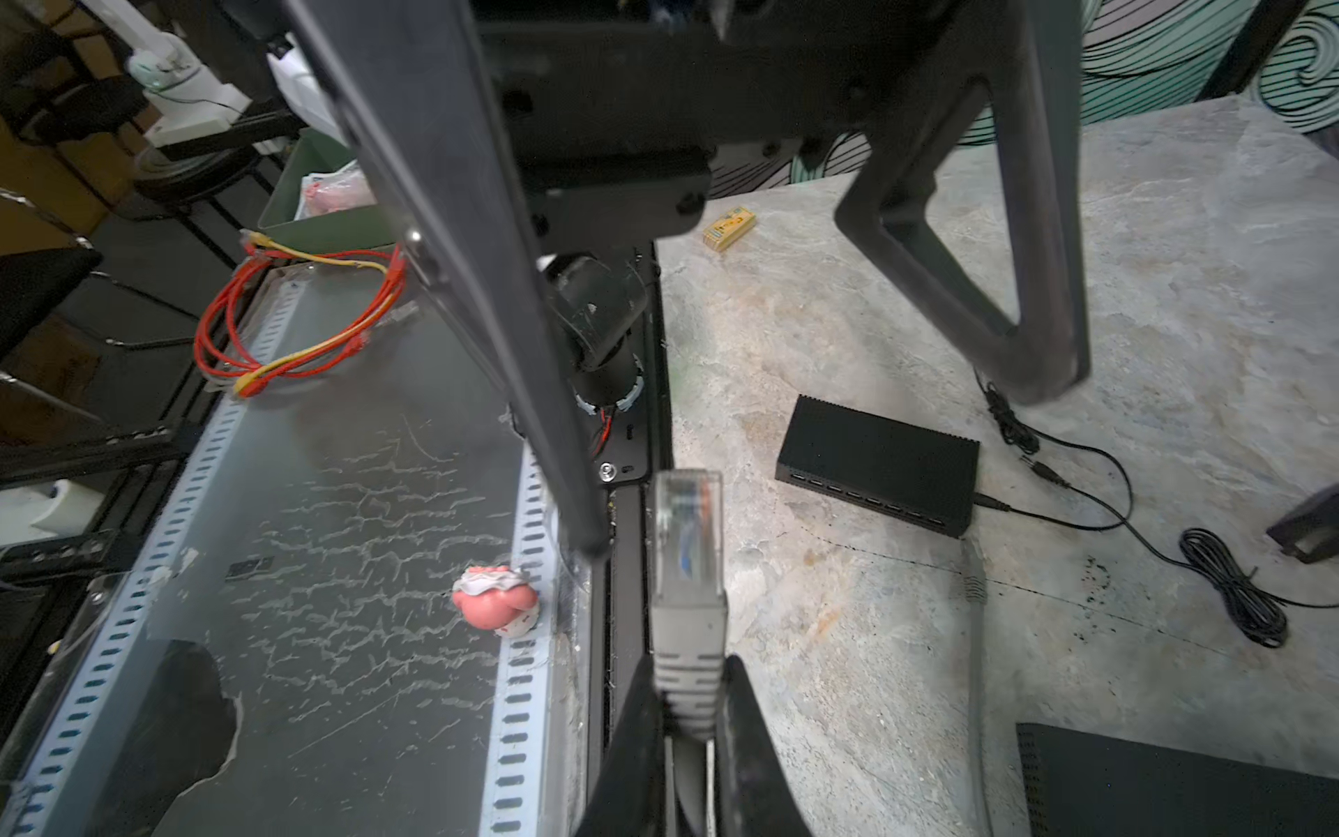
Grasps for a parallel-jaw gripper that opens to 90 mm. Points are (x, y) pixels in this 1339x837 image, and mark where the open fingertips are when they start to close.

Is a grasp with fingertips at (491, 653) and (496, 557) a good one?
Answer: Yes

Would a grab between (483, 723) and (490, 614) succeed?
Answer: No

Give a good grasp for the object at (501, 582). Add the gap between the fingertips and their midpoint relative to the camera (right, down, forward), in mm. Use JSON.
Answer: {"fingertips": [[493, 648], [510, 561]], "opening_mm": 56, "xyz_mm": [-133, 128, 336]}

